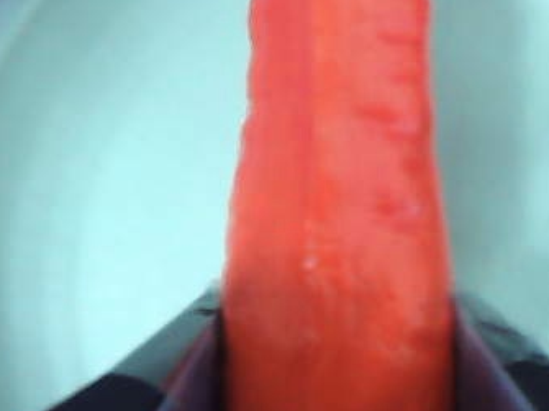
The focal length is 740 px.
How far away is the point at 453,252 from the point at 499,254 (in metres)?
0.011

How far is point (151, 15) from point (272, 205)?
106 millimetres

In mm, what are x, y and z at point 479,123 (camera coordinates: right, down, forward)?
(50, -20, 175)

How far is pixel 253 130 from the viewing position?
0.391 feet

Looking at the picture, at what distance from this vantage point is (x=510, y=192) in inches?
6.76

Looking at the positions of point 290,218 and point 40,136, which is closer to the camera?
point 290,218

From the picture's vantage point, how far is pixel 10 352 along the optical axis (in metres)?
0.196

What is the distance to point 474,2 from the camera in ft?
0.588

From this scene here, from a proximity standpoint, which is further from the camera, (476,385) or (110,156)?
(110,156)

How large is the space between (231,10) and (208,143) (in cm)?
3.6

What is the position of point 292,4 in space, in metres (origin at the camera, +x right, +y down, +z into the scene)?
(0.003, -0.032, 0.116)

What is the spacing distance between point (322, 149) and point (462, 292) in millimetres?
79

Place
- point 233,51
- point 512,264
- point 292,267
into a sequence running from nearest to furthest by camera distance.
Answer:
point 292,267, point 512,264, point 233,51

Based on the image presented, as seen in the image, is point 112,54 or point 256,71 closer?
point 256,71

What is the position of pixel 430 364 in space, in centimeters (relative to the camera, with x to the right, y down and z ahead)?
(2.3, 2.4, 11.0)

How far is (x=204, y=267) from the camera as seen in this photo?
0.613ft

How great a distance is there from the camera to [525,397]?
9.3 cm

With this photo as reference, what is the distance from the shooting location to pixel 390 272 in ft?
0.353

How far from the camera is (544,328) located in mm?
166

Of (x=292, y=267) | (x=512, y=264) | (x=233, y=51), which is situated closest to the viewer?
(x=292, y=267)

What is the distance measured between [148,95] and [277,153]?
92 mm

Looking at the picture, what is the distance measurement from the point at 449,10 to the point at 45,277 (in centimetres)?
12.3

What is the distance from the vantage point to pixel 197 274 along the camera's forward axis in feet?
0.614
